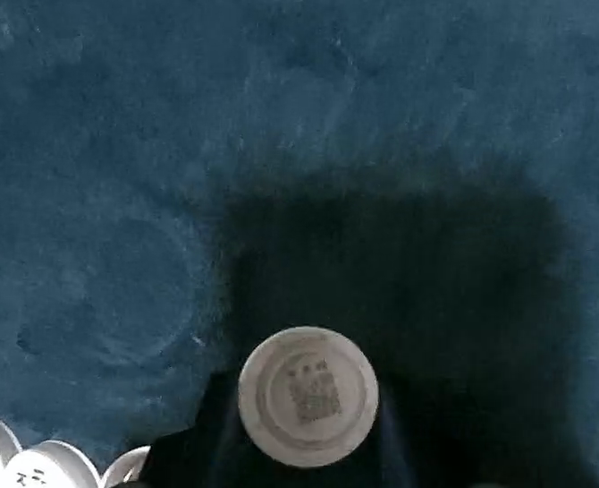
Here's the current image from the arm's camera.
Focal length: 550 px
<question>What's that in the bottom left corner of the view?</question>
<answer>White rounded objects, one with dark markings.</answer>
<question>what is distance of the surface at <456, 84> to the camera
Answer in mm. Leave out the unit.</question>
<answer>155</answer>
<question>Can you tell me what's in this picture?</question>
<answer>A round, pale object with a square code-like print sits in front of a dark shadow on a mottled blue surface, with a few white rounded objects at the lower left corner.</answer>
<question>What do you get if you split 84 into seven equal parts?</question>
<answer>Each part is 12.</answer>
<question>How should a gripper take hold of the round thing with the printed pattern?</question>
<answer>Gently, by its outer sides.</answer>
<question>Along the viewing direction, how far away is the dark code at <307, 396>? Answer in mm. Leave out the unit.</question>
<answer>119</answer>
